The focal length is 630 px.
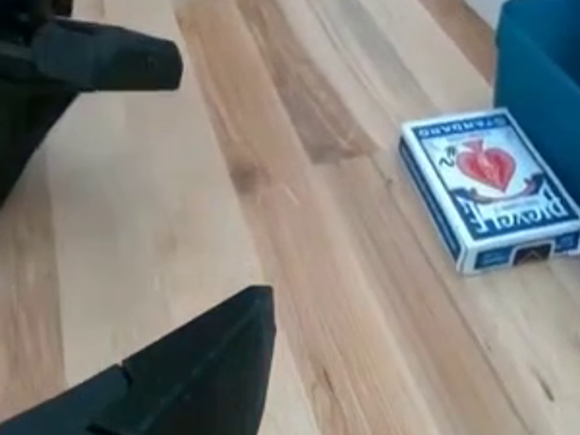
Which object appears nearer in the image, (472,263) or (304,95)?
(472,263)

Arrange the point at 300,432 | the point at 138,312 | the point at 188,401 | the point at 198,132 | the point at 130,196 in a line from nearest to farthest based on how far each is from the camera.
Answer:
1. the point at 188,401
2. the point at 300,432
3. the point at 138,312
4. the point at 130,196
5. the point at 198,132

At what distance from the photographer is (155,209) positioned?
32.5 centimetres

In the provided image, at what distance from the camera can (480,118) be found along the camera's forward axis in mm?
339

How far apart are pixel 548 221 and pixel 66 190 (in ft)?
0.783

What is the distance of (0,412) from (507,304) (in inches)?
8.35

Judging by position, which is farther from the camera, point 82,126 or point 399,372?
point 82,126

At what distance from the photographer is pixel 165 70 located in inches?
10.72

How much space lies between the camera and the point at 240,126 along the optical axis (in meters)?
0.368

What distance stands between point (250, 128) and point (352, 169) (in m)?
0.066

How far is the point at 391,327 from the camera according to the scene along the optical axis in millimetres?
274

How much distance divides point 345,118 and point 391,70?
6.1cm

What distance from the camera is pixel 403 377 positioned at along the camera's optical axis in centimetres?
25.8

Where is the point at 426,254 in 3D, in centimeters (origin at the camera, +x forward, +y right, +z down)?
(30.1, 6.6, 1.8)

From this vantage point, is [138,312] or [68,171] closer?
[138,312]

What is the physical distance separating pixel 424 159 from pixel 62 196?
0.183 meters

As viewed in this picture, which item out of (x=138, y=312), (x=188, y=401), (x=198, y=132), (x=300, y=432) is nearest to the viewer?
(x=188, y=401)

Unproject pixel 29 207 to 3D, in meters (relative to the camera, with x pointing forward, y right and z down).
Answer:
(0.328, -0.125, -0.005)

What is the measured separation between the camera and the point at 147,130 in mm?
366

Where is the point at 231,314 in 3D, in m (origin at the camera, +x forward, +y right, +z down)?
(0.096, -0.008, 0.014)

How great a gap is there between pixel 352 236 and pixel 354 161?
5.4 centimetres

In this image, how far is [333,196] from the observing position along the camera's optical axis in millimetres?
329

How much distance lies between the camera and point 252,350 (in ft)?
0.310
